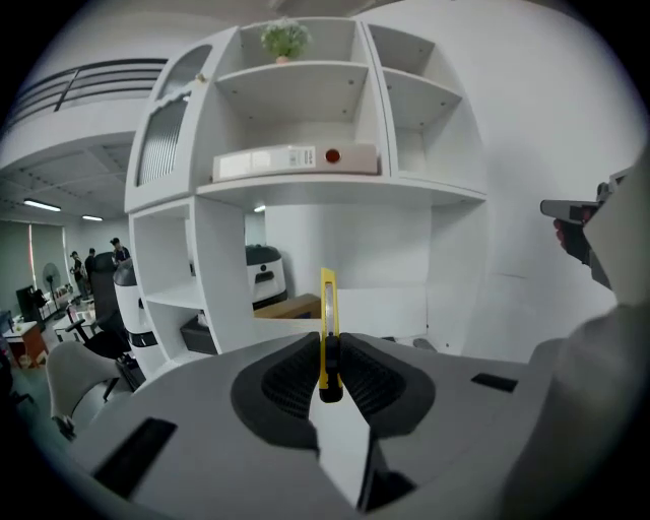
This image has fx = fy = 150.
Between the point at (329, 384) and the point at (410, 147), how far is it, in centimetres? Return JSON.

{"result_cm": 70.6}

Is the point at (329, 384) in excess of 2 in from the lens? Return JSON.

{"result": true}

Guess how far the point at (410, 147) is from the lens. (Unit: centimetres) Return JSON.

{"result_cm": 46.4}

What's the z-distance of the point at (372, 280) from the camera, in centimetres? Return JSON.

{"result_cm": 80.9}

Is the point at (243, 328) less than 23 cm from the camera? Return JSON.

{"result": false}

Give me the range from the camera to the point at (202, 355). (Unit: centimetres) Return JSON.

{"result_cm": 39.4}

